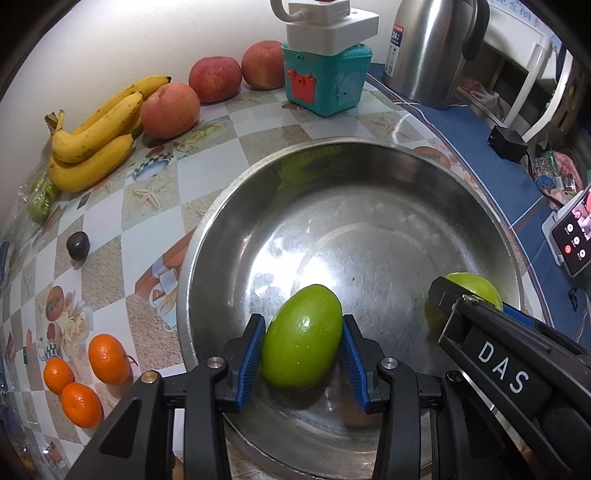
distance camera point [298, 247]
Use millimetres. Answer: 157
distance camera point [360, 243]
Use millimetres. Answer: 159
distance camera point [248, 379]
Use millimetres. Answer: 75
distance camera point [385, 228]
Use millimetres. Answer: 164
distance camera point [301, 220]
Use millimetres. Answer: 163
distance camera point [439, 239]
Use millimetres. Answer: 159
